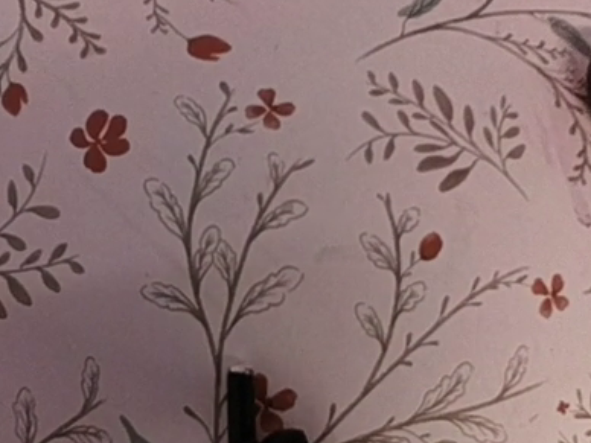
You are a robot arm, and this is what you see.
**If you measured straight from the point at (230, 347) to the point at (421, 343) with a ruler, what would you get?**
47 millimeters.

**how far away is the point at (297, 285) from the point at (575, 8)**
146 millimeters.

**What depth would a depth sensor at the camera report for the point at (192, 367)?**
117 millimeters.

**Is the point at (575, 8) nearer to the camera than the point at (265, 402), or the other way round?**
The point at (265, 402).

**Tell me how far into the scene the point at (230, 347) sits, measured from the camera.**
120 millimeters.

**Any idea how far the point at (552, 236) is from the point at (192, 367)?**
104 millimeters.

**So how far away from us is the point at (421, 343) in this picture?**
125 millimeters.

